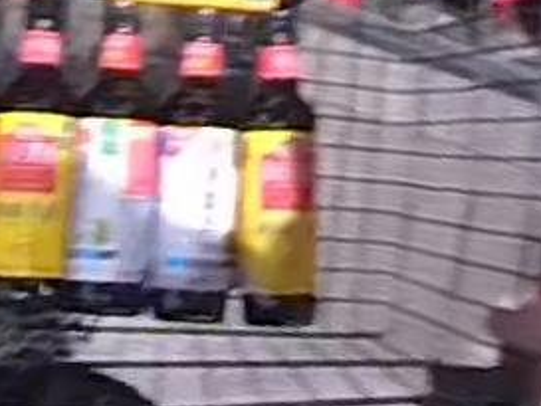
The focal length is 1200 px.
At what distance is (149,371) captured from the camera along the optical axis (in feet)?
2.639

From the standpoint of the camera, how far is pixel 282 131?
932 mm

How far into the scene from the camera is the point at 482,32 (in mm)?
948

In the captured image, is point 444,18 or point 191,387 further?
point 444,18

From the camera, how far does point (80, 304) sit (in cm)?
94.5

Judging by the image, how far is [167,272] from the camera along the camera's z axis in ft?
3.112

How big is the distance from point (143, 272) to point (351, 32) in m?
0.257

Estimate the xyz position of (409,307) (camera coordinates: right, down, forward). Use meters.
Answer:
(0.111, 0.084, 0.984)

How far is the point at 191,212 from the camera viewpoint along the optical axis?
0.942 metres

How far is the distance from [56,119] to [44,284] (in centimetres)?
13.0

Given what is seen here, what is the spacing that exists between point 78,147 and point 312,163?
185 mm

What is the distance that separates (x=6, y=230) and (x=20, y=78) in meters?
0.124

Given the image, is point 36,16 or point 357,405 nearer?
point 357,405

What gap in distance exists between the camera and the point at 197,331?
958 millimetres

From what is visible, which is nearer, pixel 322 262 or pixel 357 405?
pixel 357 405

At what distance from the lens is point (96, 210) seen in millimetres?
936

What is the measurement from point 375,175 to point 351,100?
0.065 meters

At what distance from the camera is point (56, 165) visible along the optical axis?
0.937m

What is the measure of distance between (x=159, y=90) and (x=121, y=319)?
186 mm

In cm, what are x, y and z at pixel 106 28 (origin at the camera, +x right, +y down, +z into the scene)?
(-13.2, -14.0, 95.5)

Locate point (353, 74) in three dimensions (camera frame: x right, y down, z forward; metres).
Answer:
(0.067, -0.104, 0.976)
